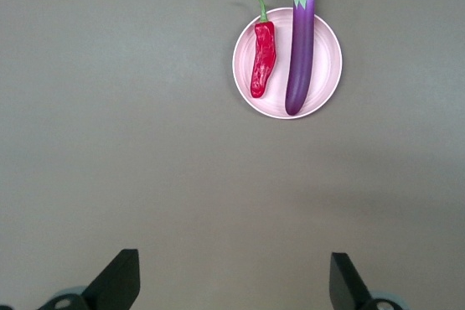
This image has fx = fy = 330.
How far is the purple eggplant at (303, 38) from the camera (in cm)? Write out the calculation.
Physical size ~ 3.6 cm
Edge pixels: (293, 38), (313, 39)
Size in pixels = sqrt((313 - 293)**2 + (39 - 38)**2) = 20 px
Depth = focal length * physical size / size in pixels = 330 * 3.6 / 20 = 59.4 cm
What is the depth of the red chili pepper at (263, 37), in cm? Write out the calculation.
Physical size ~ 15.4 cm
Edge pixels: (262, 94), (265, 6)
Size in pixels = sqrt((265 - 262)**2 + (94 - 6)**2) = 88 px
Depth = focal length * physical size / size in pixels = 330 * 15.4 / 88 = 57.8 cm
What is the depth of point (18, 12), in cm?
63.2
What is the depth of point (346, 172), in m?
0.637
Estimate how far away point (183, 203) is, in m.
0.667
